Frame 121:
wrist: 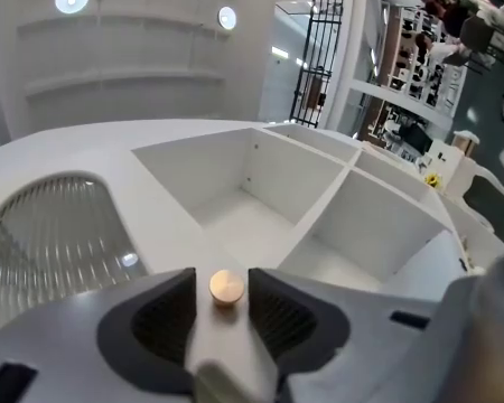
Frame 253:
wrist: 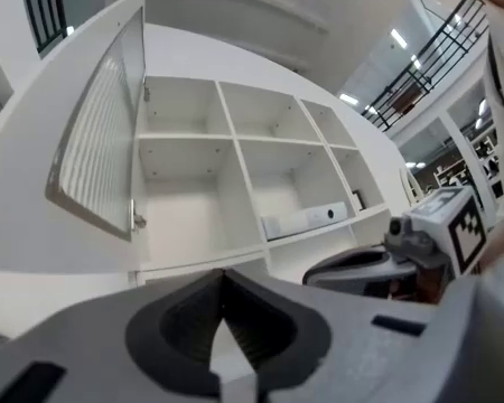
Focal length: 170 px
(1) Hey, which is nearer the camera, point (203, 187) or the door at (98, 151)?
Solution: The door at (98, 151)
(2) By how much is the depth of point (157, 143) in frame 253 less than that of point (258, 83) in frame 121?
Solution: 4.33 m
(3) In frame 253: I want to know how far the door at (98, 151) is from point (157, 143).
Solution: ~0.28 m
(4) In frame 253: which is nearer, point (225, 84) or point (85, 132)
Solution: Point (85, 132)
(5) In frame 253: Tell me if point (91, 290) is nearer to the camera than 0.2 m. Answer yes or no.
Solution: No
